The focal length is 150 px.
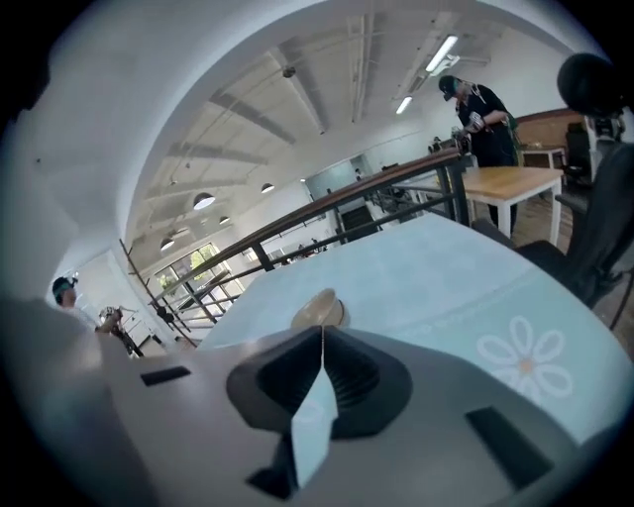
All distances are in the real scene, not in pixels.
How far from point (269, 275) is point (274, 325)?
41.7 centimetres

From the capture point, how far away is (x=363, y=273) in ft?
1.42

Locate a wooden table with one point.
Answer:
(505, 182)

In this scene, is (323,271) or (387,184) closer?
(323,271)

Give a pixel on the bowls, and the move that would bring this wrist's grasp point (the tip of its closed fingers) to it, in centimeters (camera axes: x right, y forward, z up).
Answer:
(320, 310), offset (0.1, 18.3, -6.0)

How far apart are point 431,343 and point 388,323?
3.33 inches

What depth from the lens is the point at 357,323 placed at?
0.946 feet

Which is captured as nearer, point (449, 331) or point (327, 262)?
point (449, 331)

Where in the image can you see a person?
(486, 108)

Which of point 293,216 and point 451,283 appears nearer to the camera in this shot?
point 451,283

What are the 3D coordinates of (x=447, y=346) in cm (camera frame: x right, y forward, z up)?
(18.2, 16.4, -13.6)

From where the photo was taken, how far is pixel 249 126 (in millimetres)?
2944

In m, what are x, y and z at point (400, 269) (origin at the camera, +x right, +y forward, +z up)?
(0.203, 0.370, -0.041)

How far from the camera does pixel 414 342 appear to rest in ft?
0.65

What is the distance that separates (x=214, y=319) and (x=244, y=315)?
154.8 cm

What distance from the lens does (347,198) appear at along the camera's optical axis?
72.9 cm

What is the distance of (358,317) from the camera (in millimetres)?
301

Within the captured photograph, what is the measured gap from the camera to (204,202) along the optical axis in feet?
8.47

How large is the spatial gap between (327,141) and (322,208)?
18.707 ft

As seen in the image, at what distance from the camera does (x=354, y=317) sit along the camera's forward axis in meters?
0.30
